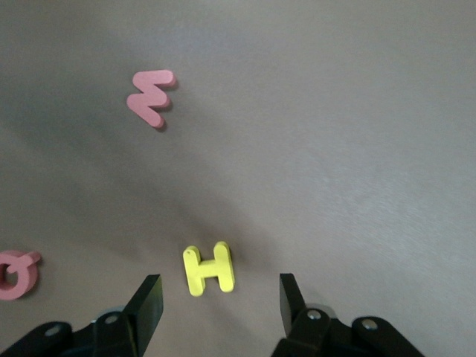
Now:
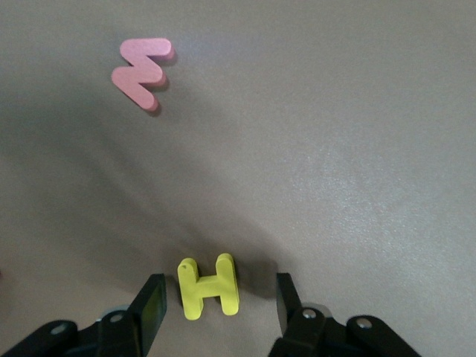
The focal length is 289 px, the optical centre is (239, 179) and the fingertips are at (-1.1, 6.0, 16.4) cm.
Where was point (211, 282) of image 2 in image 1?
[211, 265]
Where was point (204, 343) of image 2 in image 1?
[205, 315]
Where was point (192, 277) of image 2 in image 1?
[195, 261]
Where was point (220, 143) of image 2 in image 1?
[215, 152]
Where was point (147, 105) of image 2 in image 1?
[155, 123]
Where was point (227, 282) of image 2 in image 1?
[223, 265]
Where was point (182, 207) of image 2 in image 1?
[185, 203]
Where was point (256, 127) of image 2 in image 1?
[243, 137]
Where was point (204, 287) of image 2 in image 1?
[205, 269]
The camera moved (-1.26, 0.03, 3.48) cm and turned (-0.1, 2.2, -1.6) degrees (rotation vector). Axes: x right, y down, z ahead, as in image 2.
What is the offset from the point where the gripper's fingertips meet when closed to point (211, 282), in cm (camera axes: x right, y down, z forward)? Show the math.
Match in image 1: (211, 265)
Lens distortion: small
Corrected for the turn = (211, 265) rotated by (0.1, -2.2, 1.6) degrees = (197, 264)
Parallax in y = 264 - 282 = -18 px
Pixels from centre = 264 - 179 = 85 px
Depth = (focal length × move down - pixels from centre × move ahead) / parallax = (289 × 0.03 - 85 × 3.48) / (-18) = (8.67 - 295.8) / (-18) = -287.13 / (-18) = 16.0 cm
Right of the camera = (x - centre x) × depth / focal length = (211 - 239) × 16.0 / 289 = -1.6 cm
Down from the camera = (y - centre y) × depth / focal length = (282 - 179) × 16.0 / 289 = 5.7 cm
Offset = (right, down, depth) - fingertips = (-1.6, 5.7, 16.0) - (-1.1, 6.0, 16.4) = (-0.5, -0.3, -0.4) cm
If I closed now, would that point be between the fingertips? yes
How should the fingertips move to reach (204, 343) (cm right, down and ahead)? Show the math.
Match in image 1: (205, 315)
Lens distortion: small
Corrected for the turn = (205, 315) rotated by (0.1, -2.2, 1.6) degrees = (190, 314)
Parallax in y = 314 - 343 = -29 px
Pixels from centre = 314 - 179 = 135 px
Depth = (focal length × move down - pixels from centre × move ahead) / parallax = (289 × 0.03 - 135 × 3.48) / (-29) = (8.67 - 469.8) / (-29) = -461.13 / (-29) = 15.9 cm
Right of the camera = (x - centre x) × depth / focal length = (204 - 239) × 15.9 / 289 = -1.9 cm
Down from the camera = (y - centre y) × depth / focal length = (343 - 179) × 15.9 / 289 = 9.0 cm
Offset = (right, down, depth) - fingertips = (-1.9, 9.0, 15.9) - (-1.1, 6.0, 16.4) = (-0.8, 3.0, -0.5) cm
If I closed now, would that point be between the fingertips? no
